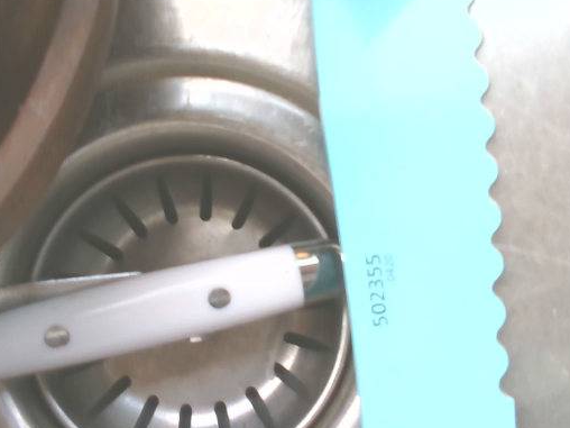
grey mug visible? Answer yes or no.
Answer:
no
What distance is the drain at (190, 404) from the camera at in centimetres? Don't guess: give 'null' if it isn't shown.
Answer:
17.2 centimeters
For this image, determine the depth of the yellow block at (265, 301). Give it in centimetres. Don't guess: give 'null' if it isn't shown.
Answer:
null
